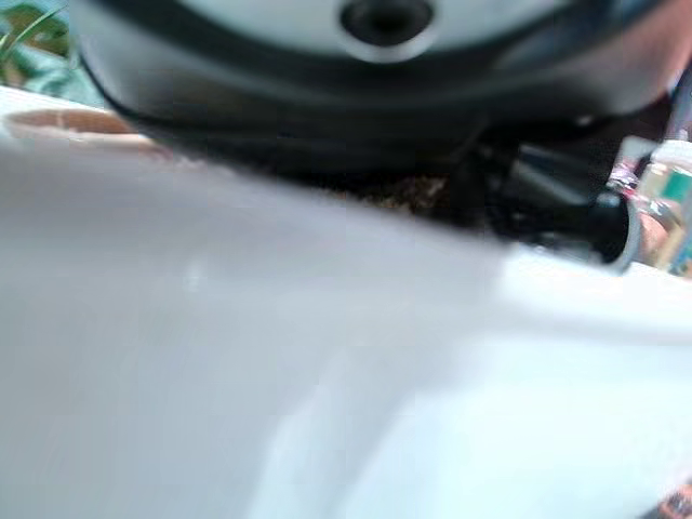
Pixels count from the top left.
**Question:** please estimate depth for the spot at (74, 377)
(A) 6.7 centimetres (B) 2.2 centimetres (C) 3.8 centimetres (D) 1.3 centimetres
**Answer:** (A)

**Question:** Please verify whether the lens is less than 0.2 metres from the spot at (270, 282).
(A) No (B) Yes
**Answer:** (B)

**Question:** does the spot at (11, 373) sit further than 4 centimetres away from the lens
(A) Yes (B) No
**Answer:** (A)

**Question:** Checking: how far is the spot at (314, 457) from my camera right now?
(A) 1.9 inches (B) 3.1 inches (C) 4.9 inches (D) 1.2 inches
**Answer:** (B)

